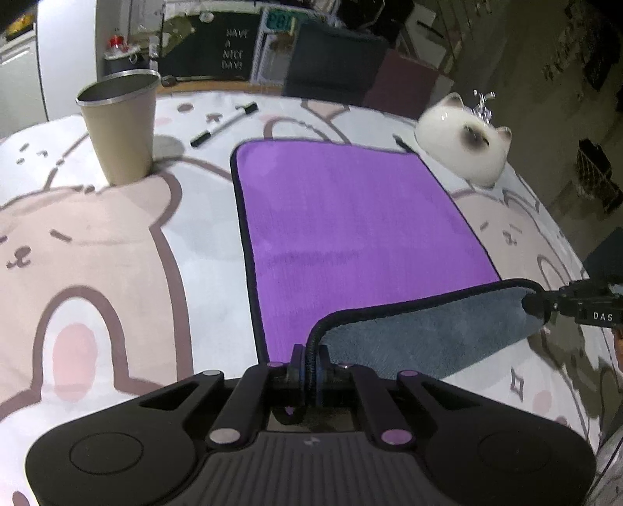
Q1. What distance is the spot at (250, 181) from the camera at in centimetres? Leave out the unit.
A1. 27.7

Q2. What distance is the spot at (386, 200) from the camera at in centimetres? Leave out the unit.
A2. 31.7

Q3. What distance is the spot at (326, 160) from the camera at in centimetres? Leave out the unit.
A3. 33.1

Q4. What distance is the spot at (101, 223) from the camera at in centimetres? Leave out the unit.
A4. 21.0

Q5. What distance is the spot at (447, 158) from the camera at in centimetres? Leave out the unit.
A5. 41.7

Q6. What distance is the spot at (124, 238) from the camera at in centimetres? Leave out the unit.
A6. 21.0

Q7. How far into the scene is the spot at (191, 198), counting from the camera in centimetres? Leave out the unit.
A7. 25.0

